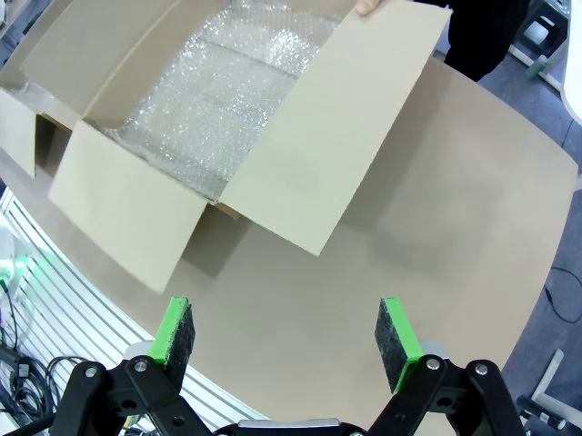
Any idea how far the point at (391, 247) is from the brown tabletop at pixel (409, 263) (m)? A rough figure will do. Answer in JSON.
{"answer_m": 0.03}

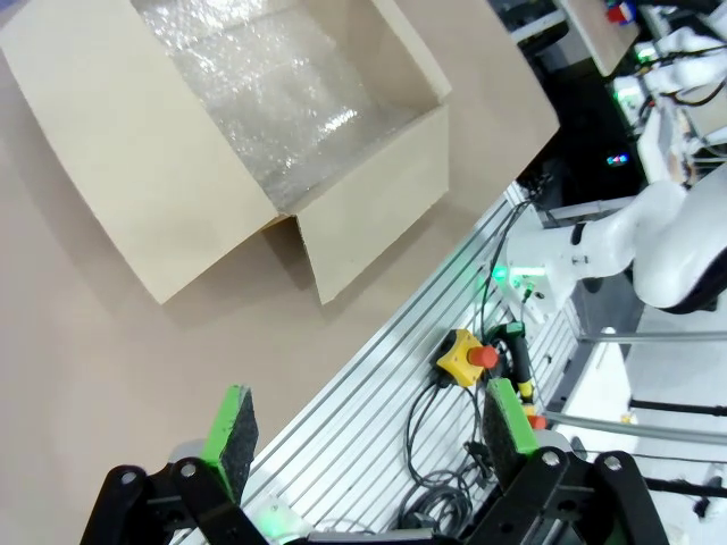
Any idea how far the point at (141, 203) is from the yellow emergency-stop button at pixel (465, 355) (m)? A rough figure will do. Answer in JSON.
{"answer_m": 0.57}

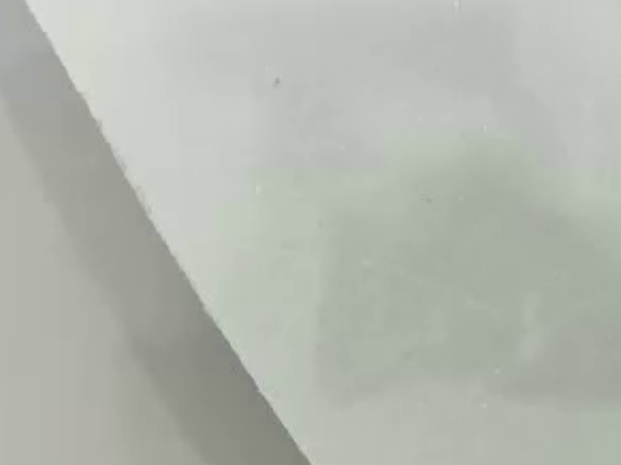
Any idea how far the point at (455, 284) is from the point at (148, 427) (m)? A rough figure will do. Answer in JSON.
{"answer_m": 0.13}

